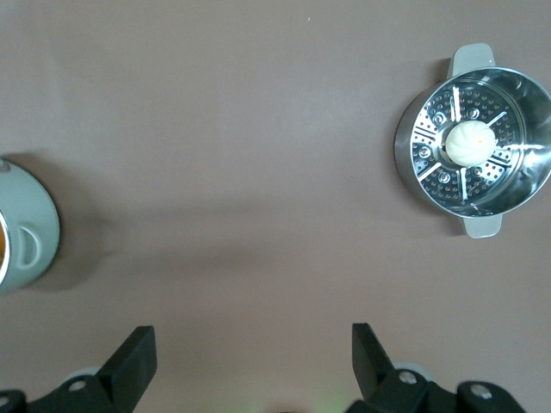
At what distance from the camera does the spot at pixel (522, 329) appear, in cm?
64.1
Where along the depth axis is the spot at pixel (190, 301), counting from the camera, in cm?
63.9
For the log: distance between the spot at pixel (430, 176) and the spot at pixel (193, 190), in cm?
42.4
Depth of the spot at pixel (294, 197) from the viewer, in cm?
60.4
What's the distance between the spot at pixel (522, 329) and the spot at pixel (283, 96), in cm?
63.6
Give me the range from the camera to the spot at pixel (265, 287). Report lengths in cm.
63.1
Camera distance of the spot at pixel (430, 176), in cm?
58.6
what's the real distance the spot at pixel (294, 197) to the spot at pixel (265, 287)
Report lengths in cm.
18.0
